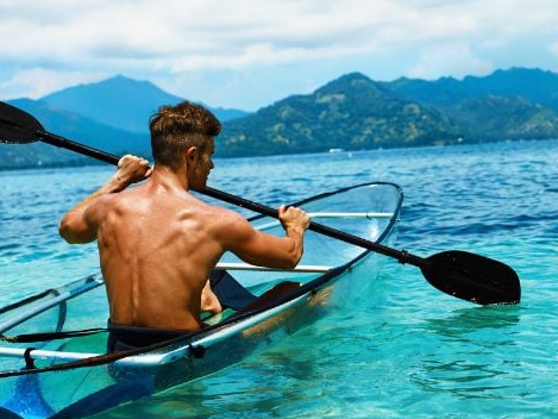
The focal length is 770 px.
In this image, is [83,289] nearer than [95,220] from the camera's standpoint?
No

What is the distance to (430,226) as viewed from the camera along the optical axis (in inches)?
851

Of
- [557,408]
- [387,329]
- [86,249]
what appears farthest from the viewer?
[86,249]

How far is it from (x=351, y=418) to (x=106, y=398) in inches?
78.1

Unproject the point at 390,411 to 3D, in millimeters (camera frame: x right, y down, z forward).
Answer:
(967, 1754, 6608)

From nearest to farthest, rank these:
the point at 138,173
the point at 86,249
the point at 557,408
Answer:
the point at 557,408, the point at 138,173, the point at 86,249

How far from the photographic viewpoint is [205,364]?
6843 millimetres

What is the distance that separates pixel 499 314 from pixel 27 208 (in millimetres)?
40149

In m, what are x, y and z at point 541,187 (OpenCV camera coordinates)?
(12.18, -1.05, 34.63)

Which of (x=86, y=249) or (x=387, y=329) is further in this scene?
(x=86, y=249)

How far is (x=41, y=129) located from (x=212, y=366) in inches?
148

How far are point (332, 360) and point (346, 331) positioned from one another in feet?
4.34

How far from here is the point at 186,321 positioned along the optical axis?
21.6 feet

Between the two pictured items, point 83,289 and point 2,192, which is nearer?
point 83,289

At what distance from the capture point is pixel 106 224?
6.31 meters

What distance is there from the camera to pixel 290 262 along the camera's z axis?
22.2 ft

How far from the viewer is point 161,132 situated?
632 cm

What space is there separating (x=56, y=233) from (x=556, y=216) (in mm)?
16236

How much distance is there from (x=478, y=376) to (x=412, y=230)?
13.7 m

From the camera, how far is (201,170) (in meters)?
6.54

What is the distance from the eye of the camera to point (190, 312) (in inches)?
259

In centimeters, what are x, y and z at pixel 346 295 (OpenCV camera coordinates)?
(86, 110, 980)

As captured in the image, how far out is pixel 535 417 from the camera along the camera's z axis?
605cm
